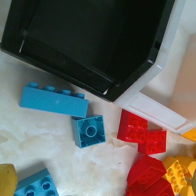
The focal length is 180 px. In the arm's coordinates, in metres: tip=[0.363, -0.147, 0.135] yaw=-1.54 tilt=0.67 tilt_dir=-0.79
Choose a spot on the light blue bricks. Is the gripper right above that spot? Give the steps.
Light blue bricks: pixel (54, 100)
Spot straight below the gripper: (50, 138)
Offset right in the image ~ -0.004 m
Offset up in the image ~ 0.042 m
Image right, in the arm's axes = (cos(yaw), sin(yaw)) = (cos(-1.54), sin(-1.54)) = (0.031, -1.000)
Image up, in the arm's axes = (-sin(yaw), cos(yaw)) = (1.000, 0.031)
Move = offset right * image right + offset up * image up = -0.004 * (0.031, -1.000) + 0.042 * (1.000, 0.031) = (0.042, 0.005) m
Target = tip + move = (0.363, -0.147) + (0.042, 0.005) = (0.405, -0.142) m
Distance to move = sqrt(0.042**2 + 0.005**2) = 0.042 m
Lined up (within 0.02 m)? 0.042 >= 0.02, so no
